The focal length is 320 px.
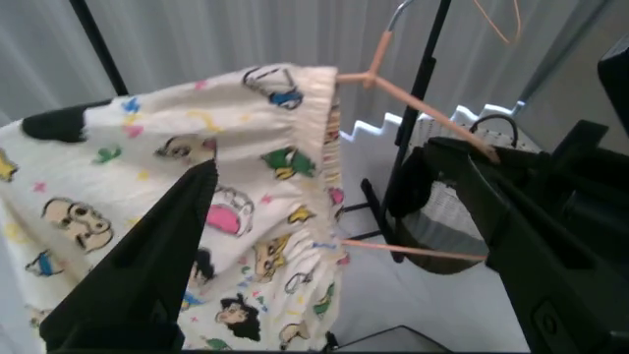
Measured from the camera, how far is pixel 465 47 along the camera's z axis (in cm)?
149.2

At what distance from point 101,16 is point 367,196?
118.7 centimetres

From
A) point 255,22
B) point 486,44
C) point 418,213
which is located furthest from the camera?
point 486,44

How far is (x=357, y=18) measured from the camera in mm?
1250

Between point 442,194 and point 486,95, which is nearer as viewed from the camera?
point 442,194

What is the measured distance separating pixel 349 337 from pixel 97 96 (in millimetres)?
1299

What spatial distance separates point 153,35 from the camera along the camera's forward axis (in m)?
1.12

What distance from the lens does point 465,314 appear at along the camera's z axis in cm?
113.1

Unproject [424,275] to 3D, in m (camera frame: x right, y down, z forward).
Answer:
(0.429, 0.369, 1.211)

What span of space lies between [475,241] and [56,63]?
59.97 inches

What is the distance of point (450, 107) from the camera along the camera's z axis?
5.854 feet

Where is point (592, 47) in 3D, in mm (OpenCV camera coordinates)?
(1262, -597, 1410)

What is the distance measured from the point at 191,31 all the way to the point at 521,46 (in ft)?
5.05

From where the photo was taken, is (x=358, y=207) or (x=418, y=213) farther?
(x=358, y=207)

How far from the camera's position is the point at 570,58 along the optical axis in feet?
4.91

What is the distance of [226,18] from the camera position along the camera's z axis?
114.5cm

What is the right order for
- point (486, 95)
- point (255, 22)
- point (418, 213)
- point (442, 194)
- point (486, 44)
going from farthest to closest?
point (486, 95) > point (486, 44) > point (255, 22) > point (418, 213) > point (442, 194)

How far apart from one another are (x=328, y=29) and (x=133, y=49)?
2.429ft

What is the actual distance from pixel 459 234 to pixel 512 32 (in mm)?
1120

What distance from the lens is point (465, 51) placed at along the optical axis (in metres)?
1.51

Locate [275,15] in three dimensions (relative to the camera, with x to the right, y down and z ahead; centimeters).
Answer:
(-13.7, -61.7, 117.8)

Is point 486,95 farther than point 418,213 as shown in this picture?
Yes

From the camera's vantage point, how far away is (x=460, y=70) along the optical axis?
1.59m
